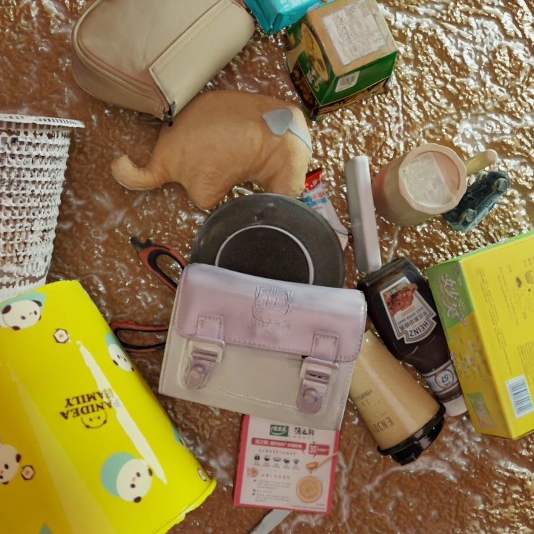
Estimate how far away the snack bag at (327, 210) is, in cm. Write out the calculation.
Edge pixels: (312, 171), (345, 249)
True span parallel to the image plane ≈ 10.1 cm
Apparent span = √((345 - 312)² + (249 - 171)²) = 85 px
Focal length ≈ 680 px
Depth = focal length · true span / apparent span = 680 · 10.1 / 85 = 80.8 cm
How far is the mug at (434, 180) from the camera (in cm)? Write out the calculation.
Edge pixels: (376, 210), (495, 151)
True span parallel to the image plane ≈ 15.3 cm
Apparent span = √((495 - 376)² + (210 - 151)²) = 133 px
Depth = focal length · true span / apparent span = 680 · 15.3 / 133 = 78.2 cm
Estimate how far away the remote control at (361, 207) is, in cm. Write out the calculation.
Edge pixels: (355, 157), (369, 272)
True span parallel to the image plane ≈ 13.8 cm
Apparent span = √((369 - 355)² + (272 - 157)²) = 116 px
Depth = focal length · true span / apparent span = 680 · 13.8 / 116 = 80.9 cm
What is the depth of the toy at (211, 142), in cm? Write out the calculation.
Edge pixels: (111, 164), (310, 136)
True span parallel to the image plane ≈ 22.9 cm
Apparent span = √((310 - 111)² + (164 - 136)²) = 201 px
Depth = focal length · true span / apparent span = 680 · 22.9 / 201 = 77.5 cm
